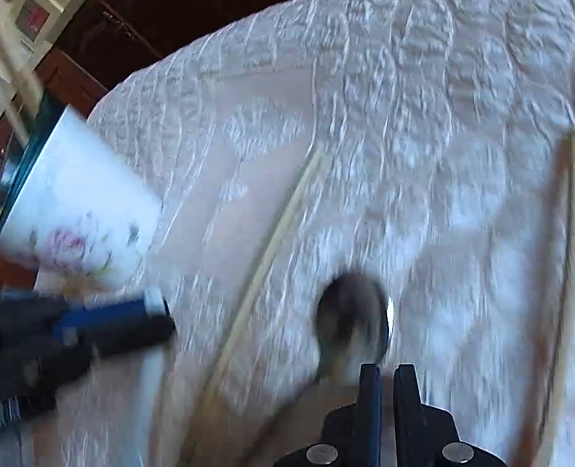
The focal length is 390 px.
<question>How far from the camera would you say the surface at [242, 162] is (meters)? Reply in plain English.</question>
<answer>From the lens, the surface at [242, 162] is about 0.238 meters away.</answer>
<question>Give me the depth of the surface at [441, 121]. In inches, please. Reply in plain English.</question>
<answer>The surface at [441, 121] sits 6.1 inches from the camera.</answer>
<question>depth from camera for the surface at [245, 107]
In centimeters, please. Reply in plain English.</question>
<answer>From the viewpoint of this photo, the surface at [245, 107] is 24.8 centimeters away.</answer>
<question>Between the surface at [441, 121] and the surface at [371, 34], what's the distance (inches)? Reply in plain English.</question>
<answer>Measured point to point, the surface at [441, 121] and the surface at [371, 34] are 2.4 inches apart.</answer>
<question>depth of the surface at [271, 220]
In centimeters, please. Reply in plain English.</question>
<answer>From the viewpoint of this photo, the surface at [271, 220] is 20.0 centimeters away.</answer>
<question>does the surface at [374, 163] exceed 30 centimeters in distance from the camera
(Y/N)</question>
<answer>N</answer>
